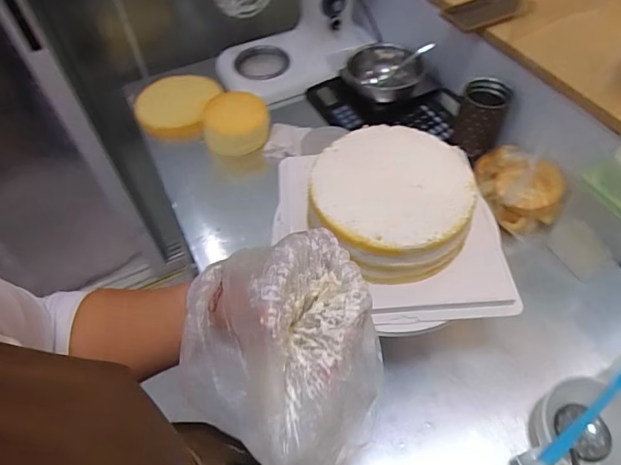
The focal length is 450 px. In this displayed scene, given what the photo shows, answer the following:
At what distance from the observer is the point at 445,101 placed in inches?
38.11

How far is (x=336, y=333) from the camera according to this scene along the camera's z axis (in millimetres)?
269

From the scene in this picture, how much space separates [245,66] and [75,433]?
974mm

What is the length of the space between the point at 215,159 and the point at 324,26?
0.427m

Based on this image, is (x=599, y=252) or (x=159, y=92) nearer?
(x=599, y=252)

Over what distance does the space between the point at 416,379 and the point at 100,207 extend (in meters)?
1.319

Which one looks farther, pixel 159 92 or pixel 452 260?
pixel 159 92

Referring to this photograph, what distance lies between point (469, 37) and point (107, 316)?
73.9 centimetres

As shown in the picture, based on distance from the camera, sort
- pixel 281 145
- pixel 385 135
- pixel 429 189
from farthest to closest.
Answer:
pixel 281 145 → pixel 385 135 → pixel 429 189

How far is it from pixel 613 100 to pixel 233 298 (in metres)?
0.638

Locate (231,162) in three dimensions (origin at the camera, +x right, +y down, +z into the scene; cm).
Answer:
(-16.2, -14.3, 91.6)

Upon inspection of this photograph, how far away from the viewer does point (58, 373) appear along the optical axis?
0.249m

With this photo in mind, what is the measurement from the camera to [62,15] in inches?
45.07

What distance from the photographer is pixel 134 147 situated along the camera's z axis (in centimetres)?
153.6

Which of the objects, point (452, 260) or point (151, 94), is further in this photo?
point (151, 94)

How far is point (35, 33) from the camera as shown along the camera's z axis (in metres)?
1.025

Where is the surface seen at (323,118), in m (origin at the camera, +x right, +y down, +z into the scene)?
(0.028, -0.258, 1.003)

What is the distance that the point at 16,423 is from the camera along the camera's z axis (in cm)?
20.9

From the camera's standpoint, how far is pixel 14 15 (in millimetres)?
992

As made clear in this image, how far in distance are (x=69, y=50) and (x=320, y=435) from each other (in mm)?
1323

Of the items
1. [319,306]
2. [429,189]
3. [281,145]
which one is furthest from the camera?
[281,145]

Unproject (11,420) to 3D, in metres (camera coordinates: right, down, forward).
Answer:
(-0.140, 0.088, 0.208)

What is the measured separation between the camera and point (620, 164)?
1.903ft
